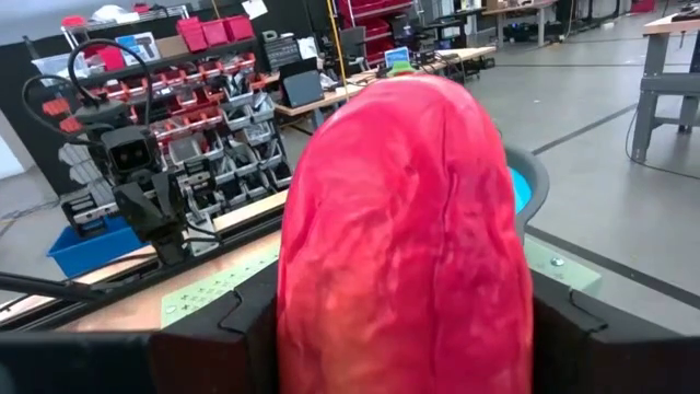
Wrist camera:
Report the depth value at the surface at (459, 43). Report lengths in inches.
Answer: 196.4 inches
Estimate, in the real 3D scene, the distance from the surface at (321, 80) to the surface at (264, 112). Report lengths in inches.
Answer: 20.3 inches
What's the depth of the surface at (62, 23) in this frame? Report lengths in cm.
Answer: 338.3 centimeters
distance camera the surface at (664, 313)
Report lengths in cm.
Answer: 132.3 centimeters
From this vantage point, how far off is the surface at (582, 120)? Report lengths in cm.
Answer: 310.4 centimeters
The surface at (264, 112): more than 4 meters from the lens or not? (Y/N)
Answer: N
